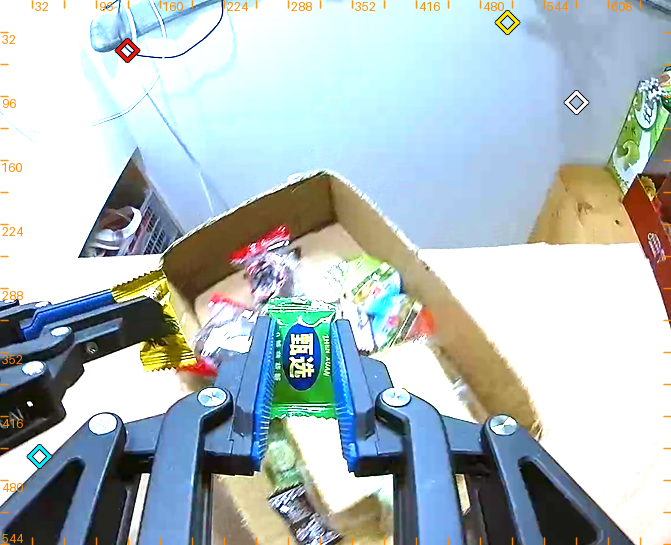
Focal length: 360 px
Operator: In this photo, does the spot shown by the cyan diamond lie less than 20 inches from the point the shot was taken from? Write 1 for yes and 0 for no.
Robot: 1
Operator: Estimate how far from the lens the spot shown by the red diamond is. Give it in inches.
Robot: About 19 inches.
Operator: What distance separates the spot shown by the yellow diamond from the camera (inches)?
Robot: About 17 inches.
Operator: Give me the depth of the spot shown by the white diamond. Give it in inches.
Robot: About 21 inches.
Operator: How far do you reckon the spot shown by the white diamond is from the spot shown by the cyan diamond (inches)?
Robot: About 38 inches.
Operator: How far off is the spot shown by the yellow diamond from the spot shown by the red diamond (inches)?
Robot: About 27 inches.
